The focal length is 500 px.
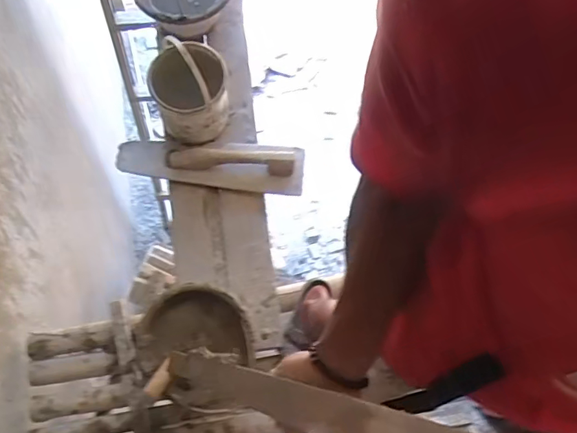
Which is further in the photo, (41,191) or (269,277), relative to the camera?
(41,191)

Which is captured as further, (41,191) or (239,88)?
(41,191)

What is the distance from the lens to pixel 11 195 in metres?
1.405

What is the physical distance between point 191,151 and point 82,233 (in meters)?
0.961

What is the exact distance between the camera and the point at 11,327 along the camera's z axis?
128.1 cm

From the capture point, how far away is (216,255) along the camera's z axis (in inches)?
50.27

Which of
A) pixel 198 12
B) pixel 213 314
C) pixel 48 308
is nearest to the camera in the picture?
pixel 213 314

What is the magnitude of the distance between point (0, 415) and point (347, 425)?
1159mm

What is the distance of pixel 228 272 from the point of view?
1.246 metres

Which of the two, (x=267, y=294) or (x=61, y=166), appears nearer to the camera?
(x=267, y=294)

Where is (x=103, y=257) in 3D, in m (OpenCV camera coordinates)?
(-0.824, 0.185, 2.169)

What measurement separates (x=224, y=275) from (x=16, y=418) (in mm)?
660

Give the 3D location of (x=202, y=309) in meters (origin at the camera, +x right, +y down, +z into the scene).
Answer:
(-0.208, 0.222, 1.186)

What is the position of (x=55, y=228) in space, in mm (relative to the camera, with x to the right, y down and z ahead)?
(-861, 43, 1785)

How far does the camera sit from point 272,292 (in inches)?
50.22

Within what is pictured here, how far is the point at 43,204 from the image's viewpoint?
5.592 ft

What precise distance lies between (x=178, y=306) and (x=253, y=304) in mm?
193

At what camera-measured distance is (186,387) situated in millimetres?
1051

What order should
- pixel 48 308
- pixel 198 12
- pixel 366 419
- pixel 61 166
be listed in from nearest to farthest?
pixel 366 419 → pixel 198 12 → pixel 48 308 → pixel 61 166

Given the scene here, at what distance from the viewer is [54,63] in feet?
8.442

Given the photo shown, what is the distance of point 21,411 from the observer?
4.116 ft

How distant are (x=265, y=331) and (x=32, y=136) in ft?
3.418

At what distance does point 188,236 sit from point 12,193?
587 millimetres
